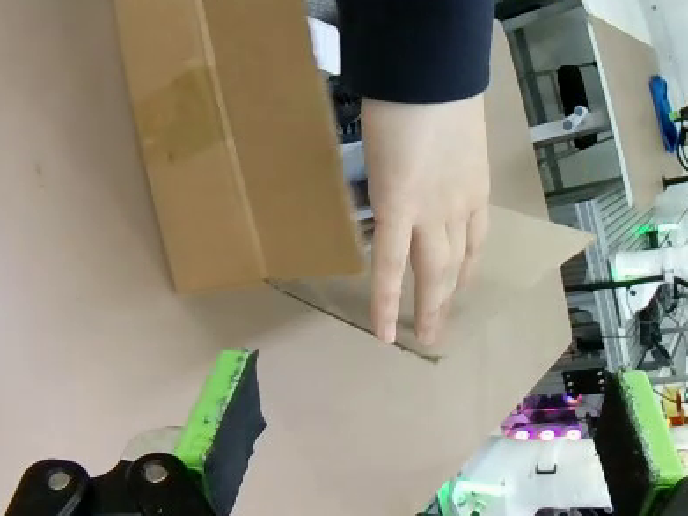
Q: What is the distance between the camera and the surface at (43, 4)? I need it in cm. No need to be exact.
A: About 41 cm.
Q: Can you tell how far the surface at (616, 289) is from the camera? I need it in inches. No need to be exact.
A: The surface at (616, 289) sits about 71 in away.
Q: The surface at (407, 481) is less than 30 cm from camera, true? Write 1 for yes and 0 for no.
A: 0
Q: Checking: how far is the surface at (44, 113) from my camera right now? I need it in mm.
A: Maybe 409 mm.
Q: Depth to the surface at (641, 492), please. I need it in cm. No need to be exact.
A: About 10 cm.
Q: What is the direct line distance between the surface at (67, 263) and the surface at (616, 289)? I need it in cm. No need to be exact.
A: About 172 cm apart.
